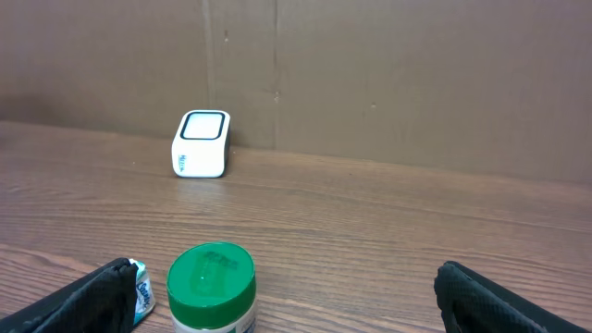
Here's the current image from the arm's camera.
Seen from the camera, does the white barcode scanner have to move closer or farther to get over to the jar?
closer
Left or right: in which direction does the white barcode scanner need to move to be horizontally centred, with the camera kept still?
right
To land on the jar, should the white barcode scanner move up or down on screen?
down
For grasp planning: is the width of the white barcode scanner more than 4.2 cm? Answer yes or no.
yes
